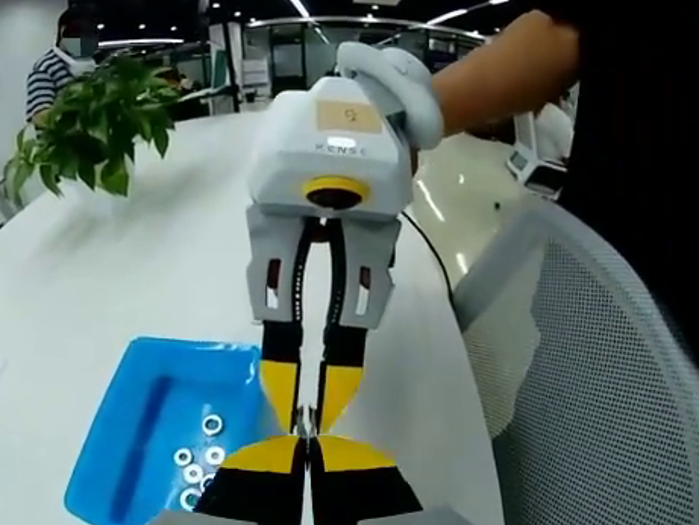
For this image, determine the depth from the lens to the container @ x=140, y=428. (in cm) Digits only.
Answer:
20.2
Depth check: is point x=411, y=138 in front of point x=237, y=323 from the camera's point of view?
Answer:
yes
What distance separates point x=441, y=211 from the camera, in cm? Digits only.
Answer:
231.8
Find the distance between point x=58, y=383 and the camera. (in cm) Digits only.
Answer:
22.1
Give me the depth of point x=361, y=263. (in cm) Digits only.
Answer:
17.5
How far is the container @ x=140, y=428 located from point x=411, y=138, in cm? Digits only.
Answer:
29.0
